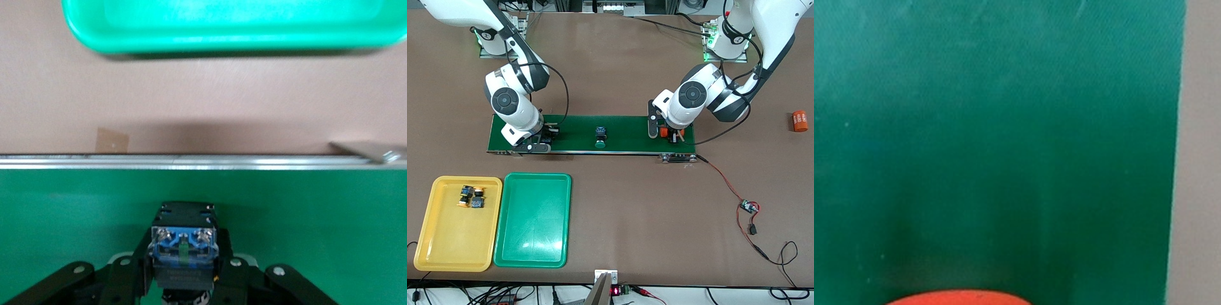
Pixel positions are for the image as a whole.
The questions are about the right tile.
Operator: Estimate the camera's range to pixel (1184, 251). Reply in plain English.
Robot: Estimated at 255 mm.
Operator: How long would a straight line from pixel (869, 194) to pixel (834, 167) be? Reply in plain English.
Robot: Close to 12 mm.
Operator: Tell me the distance between the camera and pixel (834, 167). Reply in plain English.
Robot: About 150 mm.
Operator: How far apart, point to point, are pixel (948, 226) and pixel (1184, 251)? Reply in plain English.
Robot: About 140 mm.
Operator: Please compute the straight-line distance between pixel (1180, 23) and pixel (929, 175). Reply in plain English.
Robot: Close to 85 mm.
